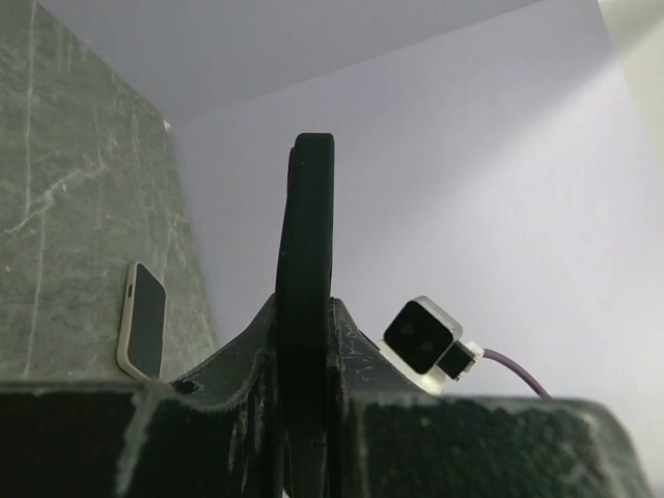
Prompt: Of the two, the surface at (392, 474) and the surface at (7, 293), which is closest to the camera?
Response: The surface at (392, 474)

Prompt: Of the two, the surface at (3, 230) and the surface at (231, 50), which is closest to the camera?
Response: The surface at (3, 230)

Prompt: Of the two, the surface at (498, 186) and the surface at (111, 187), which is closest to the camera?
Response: The surface at (111, 187)

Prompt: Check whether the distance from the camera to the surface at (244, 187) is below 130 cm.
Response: Yes

